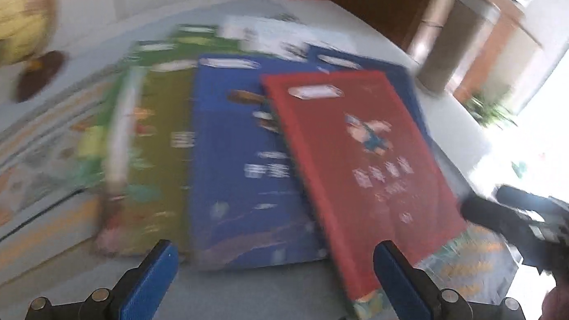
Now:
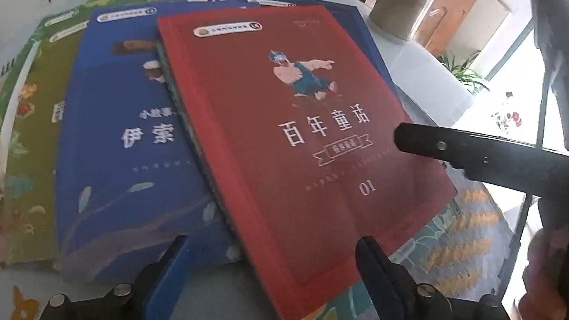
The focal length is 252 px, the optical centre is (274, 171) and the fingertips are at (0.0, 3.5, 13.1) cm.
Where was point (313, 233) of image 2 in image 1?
[371, 244]
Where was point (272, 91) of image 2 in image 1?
[348, 146]
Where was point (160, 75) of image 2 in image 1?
[271, 126]
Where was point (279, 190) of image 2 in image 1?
[352, 217]
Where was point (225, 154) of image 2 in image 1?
[320, 190]
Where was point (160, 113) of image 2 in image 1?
[272, 155]
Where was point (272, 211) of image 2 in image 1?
[347, 229]
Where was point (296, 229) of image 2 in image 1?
[361, 242]
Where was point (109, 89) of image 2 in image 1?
[229, 130]
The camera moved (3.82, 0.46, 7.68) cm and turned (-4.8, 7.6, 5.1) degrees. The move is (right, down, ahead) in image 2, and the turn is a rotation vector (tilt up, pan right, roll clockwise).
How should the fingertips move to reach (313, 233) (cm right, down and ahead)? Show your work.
Match in image 1: (371, 244)
Lens distortion: too large to triangulate
Depth ≈ 12.9 cm
Right of the camera ≈ 2.1 cm
Down from the camera ≈ 3.3 cm
Offset = (right, down, depth) − fingertips = (2.1, 3.3, 12.9) − (0.0, 3.5, 13.1) = (2.1, -0.2, -0.2) cm
If I closed now, would that point be between the fingertips? maybe
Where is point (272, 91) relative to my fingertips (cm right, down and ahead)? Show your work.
Match in image 1: (348, 146)
Lens distortion: too large to triangulate
Depth ≈ 15.7 cm
Right of the camera ≈ -0.1 cm
Down from the camera ≈ -5.2 cm
Offset = (right, down, depth) − fingertips = (-0.1, -5.2, 15.7) − (0.0, 3.5, 13.1) = (-0.1, -8.7, 2.6) cm
If I closed now, would that point be between the fingertips? no
